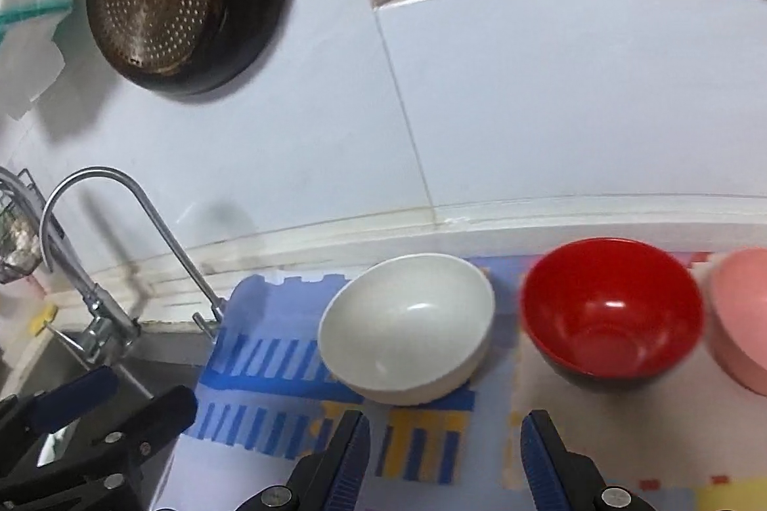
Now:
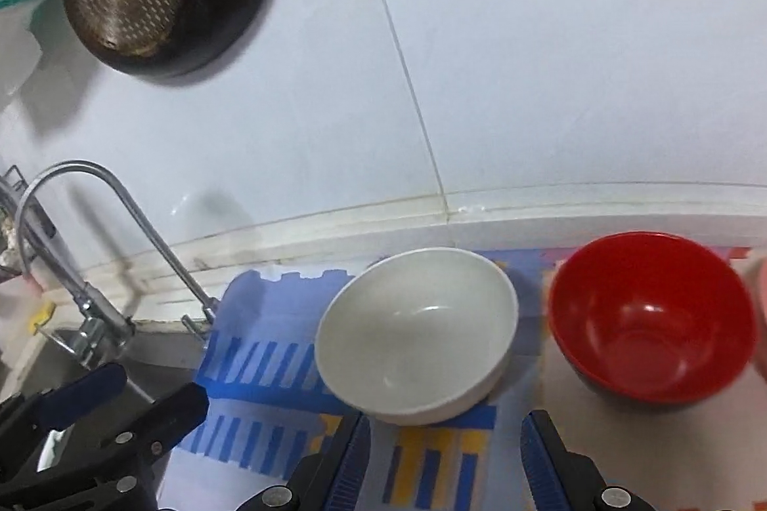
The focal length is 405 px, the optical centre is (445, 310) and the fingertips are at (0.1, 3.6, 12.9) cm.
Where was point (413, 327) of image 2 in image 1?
[403, 322]
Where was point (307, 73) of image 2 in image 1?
[313, 97]
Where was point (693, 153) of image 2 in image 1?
[657, 167]
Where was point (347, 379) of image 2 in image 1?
[345, 365]
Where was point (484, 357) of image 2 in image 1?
[465, 347]
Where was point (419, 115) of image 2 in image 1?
[411, 137]
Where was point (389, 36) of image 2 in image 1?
[386, 66]
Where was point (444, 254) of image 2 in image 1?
[432, 259]
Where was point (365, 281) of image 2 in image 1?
[361, 283]
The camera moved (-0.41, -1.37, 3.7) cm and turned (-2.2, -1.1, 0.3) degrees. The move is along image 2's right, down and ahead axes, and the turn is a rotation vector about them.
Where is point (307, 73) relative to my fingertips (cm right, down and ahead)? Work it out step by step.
Match in image 1: (313, 97)
Lens distortion: too large to triangulate
Depth by eye ≈ 24.3 cm
Right of the camera ≈ -9.9 cm
Down from the camera ≈ -17.1 cm
Offset = (right, down, depth) - fingertips = (-9.9, -17.1, 24.3) - (0.1, 3.6, 12.9) = (-10.0, -20.7, 11.4) cm
If I closed now, would that point be between the fingertips? no
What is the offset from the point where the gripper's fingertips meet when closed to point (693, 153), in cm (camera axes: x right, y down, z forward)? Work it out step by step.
Match in image 1: (657, 167)
Lens distortion: too large to triangulate
Depth by eye ≈ 23.8 cm
Right of the camera ≈ 18.1 cm
Down from the camera ≈ -11.5 cm
Offset = (right, down, depth) - fingertips = (18.1, -11.5, 23.8) - (0.1, 3.6, 12.9) = (18.0, -15.1, 10.9) cm
If I closed now, would that point be between the fingertips? no
